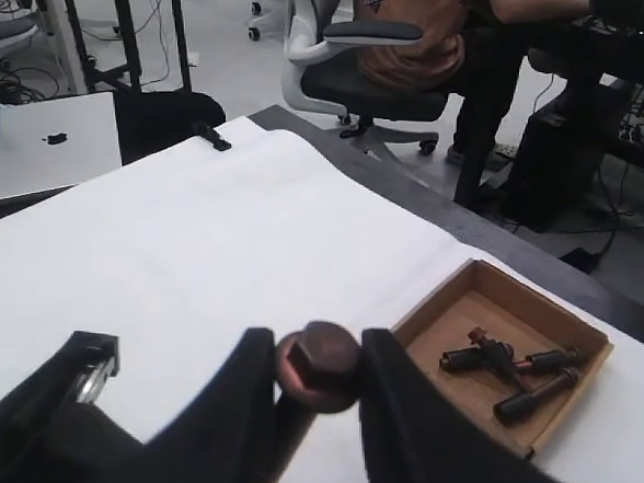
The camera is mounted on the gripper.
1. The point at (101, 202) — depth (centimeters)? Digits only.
67.9
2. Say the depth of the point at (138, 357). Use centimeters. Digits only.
51.7
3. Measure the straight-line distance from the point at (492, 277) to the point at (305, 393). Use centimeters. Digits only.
49.7
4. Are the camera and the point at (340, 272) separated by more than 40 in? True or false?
false
